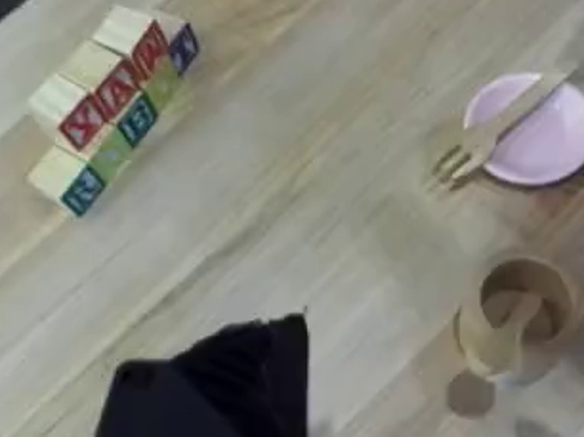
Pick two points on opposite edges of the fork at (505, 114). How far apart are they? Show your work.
Real span ~ 9.4 cm
Opposite edges: (442, 181), (546, 72)
Span in the image = sqrt((546 - 442)**2 + (181 - 72)**2) = 151 px
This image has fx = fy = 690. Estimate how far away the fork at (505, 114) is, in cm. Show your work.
Depth = focal length * real span / span in the image = 690 * 9.4 / 151 = 43.0 cm
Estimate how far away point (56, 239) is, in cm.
45.9
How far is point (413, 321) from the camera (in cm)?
40.7
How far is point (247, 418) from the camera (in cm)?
15.5
